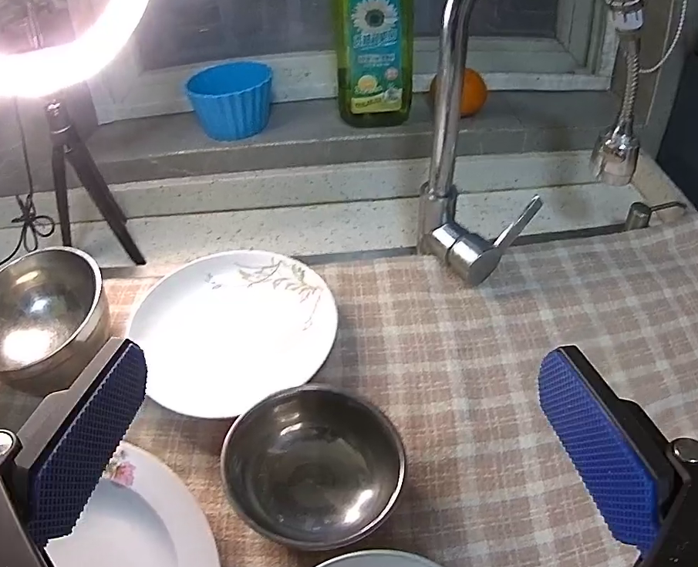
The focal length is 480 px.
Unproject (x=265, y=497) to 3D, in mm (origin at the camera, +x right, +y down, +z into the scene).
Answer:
(-52, 139, 280)

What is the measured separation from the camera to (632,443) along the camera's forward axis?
2.87 inches

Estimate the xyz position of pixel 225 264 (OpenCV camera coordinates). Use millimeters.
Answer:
(-118, -16, 446)

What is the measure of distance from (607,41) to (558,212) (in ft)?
0.945

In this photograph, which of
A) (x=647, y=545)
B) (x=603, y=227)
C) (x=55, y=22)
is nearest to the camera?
(x=647, y=545)

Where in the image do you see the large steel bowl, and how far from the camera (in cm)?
(35,316), 37.8 cm

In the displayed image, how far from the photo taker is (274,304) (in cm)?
43.4

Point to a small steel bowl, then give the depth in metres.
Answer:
(313, 467), 0.304 metres

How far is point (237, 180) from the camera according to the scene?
56.0 centimetres

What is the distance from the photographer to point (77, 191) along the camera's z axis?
55.9 cm

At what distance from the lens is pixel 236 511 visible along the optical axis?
24.8 centimetres

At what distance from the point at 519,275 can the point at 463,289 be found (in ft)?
0.204

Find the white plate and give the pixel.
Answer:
[231, 331]

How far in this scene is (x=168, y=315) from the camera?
0.417 meters

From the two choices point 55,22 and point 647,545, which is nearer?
point 647,545

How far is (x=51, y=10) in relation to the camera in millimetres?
338

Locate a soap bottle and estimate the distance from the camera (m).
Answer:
(372, 30), 0.460 m

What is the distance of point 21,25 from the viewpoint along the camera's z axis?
0.328 meters

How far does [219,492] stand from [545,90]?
0.655m

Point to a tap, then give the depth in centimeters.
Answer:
(450, 69), 33.9 centimeters

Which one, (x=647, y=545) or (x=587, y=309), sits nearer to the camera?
(x=647, y=545)

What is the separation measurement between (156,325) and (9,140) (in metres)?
0.367

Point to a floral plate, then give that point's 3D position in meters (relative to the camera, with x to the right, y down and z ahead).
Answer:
(136, 555), at (-0.142, 0.194, 0.266)
